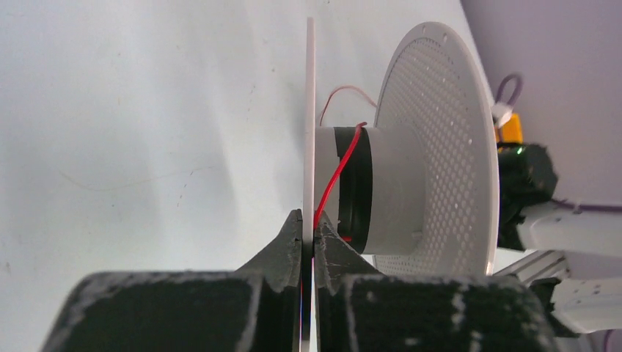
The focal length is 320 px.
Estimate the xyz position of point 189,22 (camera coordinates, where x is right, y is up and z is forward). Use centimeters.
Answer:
(-18.7, 23.3, 47.4)

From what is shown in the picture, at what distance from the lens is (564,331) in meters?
0.474

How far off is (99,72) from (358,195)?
0.404 m

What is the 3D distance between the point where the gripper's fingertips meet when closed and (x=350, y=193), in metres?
0.034

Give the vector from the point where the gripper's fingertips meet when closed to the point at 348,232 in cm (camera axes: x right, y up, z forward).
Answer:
(2.1, -1.2, 2.2)

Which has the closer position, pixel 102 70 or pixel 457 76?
pixel 457 76

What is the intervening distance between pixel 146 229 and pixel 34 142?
15.5 centimetres

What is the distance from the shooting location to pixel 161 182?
40.6 cm

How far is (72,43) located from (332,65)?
390 mm

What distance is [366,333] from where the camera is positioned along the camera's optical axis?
0.100 ft

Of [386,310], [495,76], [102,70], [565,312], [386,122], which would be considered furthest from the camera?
[495,76]

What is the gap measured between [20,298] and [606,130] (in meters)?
1.001

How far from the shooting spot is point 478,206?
12.3 centimetres

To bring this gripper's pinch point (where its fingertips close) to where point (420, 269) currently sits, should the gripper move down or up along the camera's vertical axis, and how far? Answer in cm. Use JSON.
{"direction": "down", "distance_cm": 3.1}

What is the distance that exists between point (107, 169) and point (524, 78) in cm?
89.7

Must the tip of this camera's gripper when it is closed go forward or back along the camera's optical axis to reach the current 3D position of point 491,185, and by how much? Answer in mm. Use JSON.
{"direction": "back", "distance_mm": 32}

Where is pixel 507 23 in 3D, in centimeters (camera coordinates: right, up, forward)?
(48.8, 38.3, 78.4)

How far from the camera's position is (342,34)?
2.002 ft

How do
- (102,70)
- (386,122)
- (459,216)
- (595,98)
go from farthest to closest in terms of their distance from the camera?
(595,98), (102,70), (386,122), (459,216)

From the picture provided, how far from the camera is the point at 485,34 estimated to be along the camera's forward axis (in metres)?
0.834

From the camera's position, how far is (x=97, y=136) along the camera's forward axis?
38.5 cm

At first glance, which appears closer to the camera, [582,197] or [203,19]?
[203,19]

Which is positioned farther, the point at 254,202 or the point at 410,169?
the point at 254,202

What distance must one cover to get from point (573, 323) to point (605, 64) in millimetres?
528

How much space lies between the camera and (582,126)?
2.265ft

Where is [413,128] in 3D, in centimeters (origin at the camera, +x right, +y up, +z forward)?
(5.8, 2.8, 18.4)

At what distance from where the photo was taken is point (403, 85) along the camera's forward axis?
19.8 centimetres
